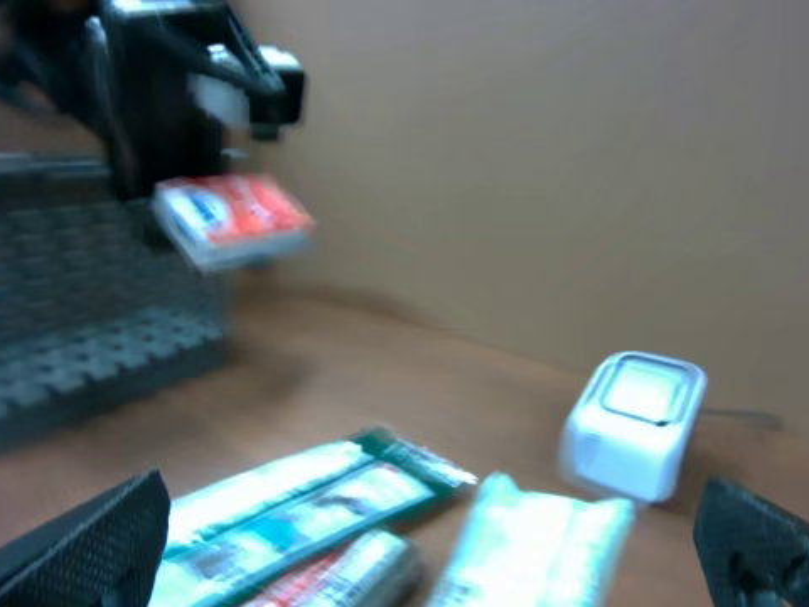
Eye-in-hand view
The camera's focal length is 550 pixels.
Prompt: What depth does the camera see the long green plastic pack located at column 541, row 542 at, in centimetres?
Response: Approximately 27.5cm.

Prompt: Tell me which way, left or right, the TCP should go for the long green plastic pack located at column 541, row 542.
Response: Right.

